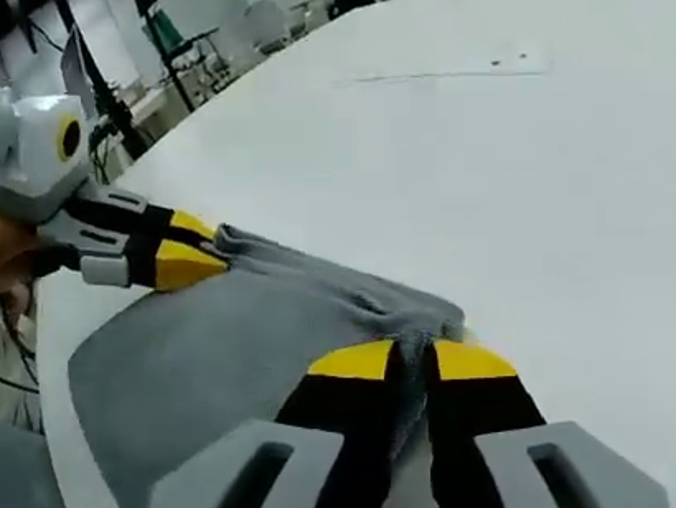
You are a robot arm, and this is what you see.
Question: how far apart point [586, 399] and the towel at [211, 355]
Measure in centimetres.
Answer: 17.4

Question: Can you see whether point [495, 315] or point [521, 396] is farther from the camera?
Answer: point [495, 315]

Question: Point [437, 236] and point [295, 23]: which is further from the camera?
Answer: point [295, 23]

